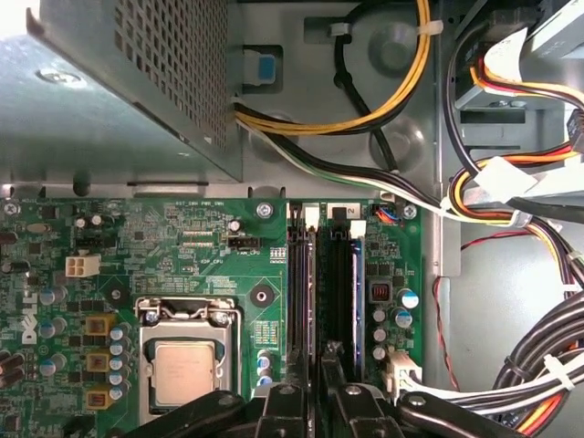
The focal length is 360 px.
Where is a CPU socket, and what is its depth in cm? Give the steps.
Position in the image: (182, 365)
Opposite edges: (139, 360), (240, 356)
Span in pixels = sqrt((240 - 139)**2 + (360 - 356)**2) = 101 px
Actual span ~ 5.0 cm
Distance = focal length * actual span / span in pixels = 360 * 5.0 / 101 = 17.8 cm
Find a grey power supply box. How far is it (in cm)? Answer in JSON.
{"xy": [137, 82], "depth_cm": 7.0}
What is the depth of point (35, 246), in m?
0.186
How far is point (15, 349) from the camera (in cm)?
18.6
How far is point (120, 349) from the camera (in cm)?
17.6
